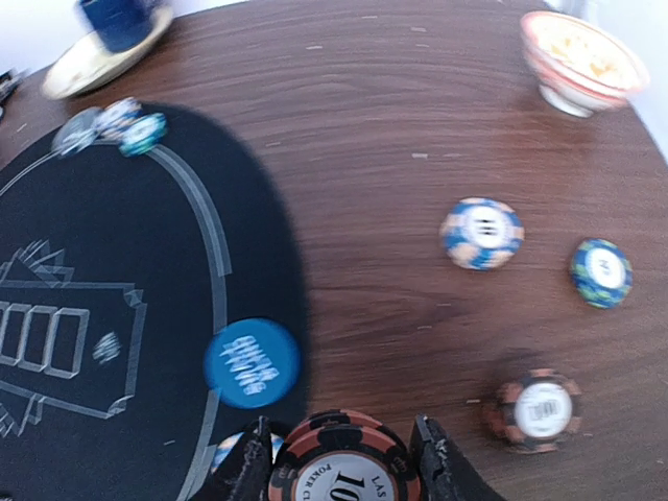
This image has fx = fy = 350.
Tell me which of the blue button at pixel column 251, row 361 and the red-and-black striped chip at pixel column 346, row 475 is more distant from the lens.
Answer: The blue button
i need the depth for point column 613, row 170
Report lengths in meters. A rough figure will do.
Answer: Approx. 0.22 m
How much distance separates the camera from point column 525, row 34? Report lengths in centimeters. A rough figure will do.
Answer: Approx. 23 cm
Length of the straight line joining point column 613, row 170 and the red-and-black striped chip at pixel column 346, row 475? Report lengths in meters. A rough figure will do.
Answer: Approx. 0.29 m
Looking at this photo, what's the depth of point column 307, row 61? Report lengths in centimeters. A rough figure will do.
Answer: Approx. 30 cm
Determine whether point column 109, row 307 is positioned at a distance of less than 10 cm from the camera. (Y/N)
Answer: N
